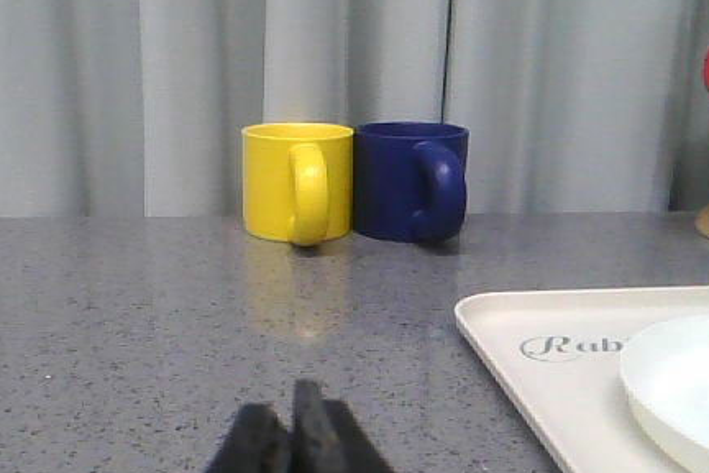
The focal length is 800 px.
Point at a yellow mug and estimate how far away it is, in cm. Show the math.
Location: (296, 161)
Edge pixels: (243, 184), (350, 184)
Size in pixels = 350 - 243 = 107 px
True size ≈ 8.2 cm
Distance = focal length * true size / size in pixels = 800 * 8.2 / 107 = 61.3 cm
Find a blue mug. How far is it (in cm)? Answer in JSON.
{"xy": [409, 165], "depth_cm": 59.0}
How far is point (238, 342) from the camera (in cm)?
42.7
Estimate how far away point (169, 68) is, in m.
0.653
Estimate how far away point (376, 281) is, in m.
0.523
